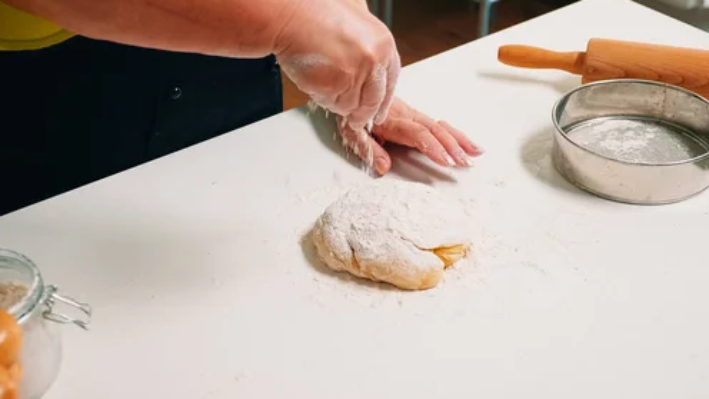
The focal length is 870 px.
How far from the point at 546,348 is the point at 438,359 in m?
0.09

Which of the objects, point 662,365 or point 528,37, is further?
point 528,37

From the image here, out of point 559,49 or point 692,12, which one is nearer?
point 559,49

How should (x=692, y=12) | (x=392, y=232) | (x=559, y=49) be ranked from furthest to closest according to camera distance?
1. (x=692, y=12)
2. (x=559, y=49)
3. (x=392, y=232)

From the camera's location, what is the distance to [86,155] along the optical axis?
107cm

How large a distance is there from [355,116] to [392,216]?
10 centimetres

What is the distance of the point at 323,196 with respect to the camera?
3.07 feet

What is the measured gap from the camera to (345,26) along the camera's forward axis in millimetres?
730

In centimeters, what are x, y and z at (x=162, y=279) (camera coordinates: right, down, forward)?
(-18, 8, 82)

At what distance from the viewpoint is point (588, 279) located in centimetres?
81

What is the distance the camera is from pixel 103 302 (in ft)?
2.59

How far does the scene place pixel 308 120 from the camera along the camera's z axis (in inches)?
41.9

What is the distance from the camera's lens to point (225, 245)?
2.82ft

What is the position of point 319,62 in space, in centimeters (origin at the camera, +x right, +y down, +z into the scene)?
(-3, -12, 74)

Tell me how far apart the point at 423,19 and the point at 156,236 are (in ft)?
6.97

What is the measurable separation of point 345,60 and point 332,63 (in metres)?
0.01

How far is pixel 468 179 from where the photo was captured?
0.96 m

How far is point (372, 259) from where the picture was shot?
2.63 feet

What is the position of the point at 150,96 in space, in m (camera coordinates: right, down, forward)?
(-0.25, -0.13, 1.07)

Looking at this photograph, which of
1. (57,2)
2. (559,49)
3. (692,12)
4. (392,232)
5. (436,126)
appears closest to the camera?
(57,2)

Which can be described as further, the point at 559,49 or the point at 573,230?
the point at 559,49

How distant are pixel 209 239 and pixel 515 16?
2.19 meters

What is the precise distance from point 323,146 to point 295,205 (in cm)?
12
